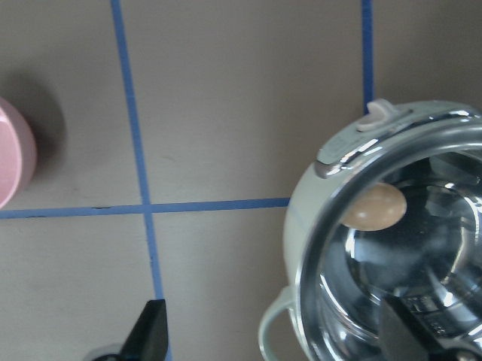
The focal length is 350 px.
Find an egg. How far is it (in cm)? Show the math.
Position in the image: (380, 207)
Endpoints: (358, 229), (397, 189)
Apparent span = √((397 − 358)² + (229 − 189)²) = 56 px
Actual span ≈ 4.6 cm
Distance from the camera = focal length × actual span ÷ apparent span = 350 × 4.6 ÷ 56 = 28.7 cm
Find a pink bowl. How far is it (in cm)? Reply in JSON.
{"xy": [17, 143], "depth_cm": 32.6}
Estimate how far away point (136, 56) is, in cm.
35.6
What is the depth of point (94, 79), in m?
0.36
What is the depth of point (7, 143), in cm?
37.9
